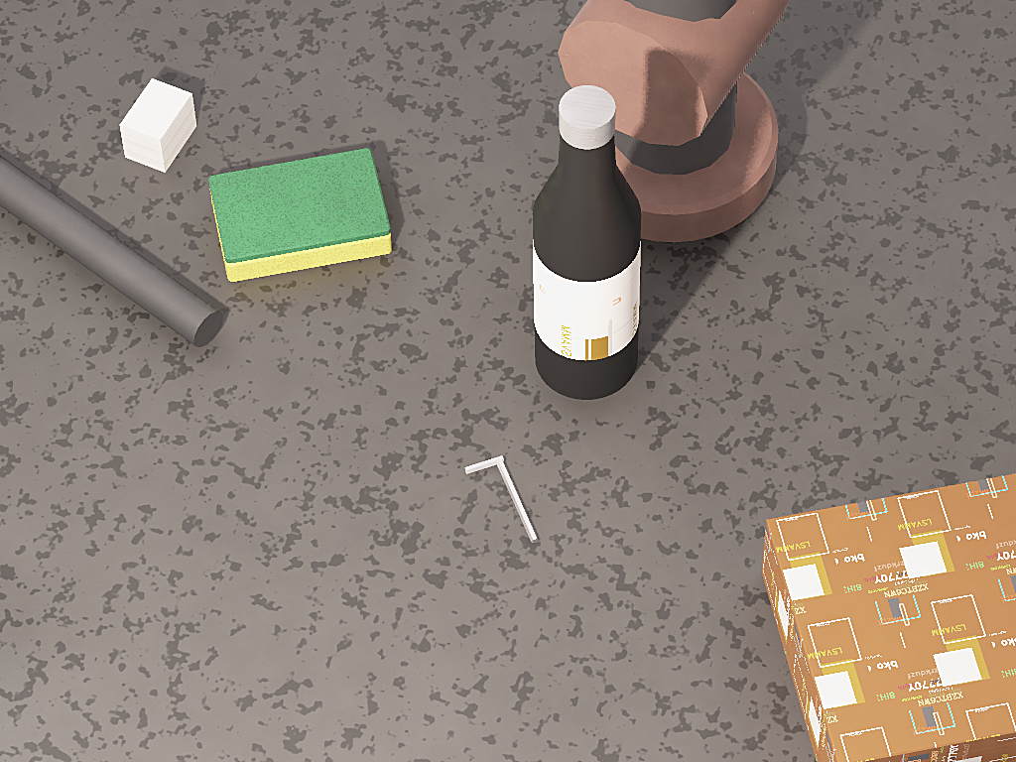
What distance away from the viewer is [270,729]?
6.356ft

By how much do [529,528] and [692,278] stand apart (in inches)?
7.94

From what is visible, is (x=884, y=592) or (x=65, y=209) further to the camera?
(x=65, y=209)

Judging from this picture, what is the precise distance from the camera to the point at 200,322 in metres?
2.06

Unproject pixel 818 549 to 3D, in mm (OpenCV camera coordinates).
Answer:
(168, 91, 1930)

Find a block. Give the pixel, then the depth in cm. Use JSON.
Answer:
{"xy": [158, 125], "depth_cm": 213.8}

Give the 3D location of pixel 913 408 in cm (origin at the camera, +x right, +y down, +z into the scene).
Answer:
(23.4, 1.6, 205.1)

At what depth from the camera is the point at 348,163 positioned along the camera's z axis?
2.13 metres

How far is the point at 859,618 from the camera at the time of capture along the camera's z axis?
74.99 inches

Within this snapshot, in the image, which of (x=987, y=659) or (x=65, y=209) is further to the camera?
(x=65, y=209)

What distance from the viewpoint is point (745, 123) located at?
6.982 ft

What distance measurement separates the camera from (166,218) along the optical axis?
213.8 cm

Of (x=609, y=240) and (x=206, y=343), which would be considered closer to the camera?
(x=609, y=240)

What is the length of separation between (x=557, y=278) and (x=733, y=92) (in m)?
0.19

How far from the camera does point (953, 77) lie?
7.187ft

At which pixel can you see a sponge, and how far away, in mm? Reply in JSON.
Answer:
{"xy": [300, 214], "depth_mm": 2107}

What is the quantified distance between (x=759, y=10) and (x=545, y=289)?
206 mm

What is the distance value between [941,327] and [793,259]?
98 mm

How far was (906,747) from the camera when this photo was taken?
1860 mm
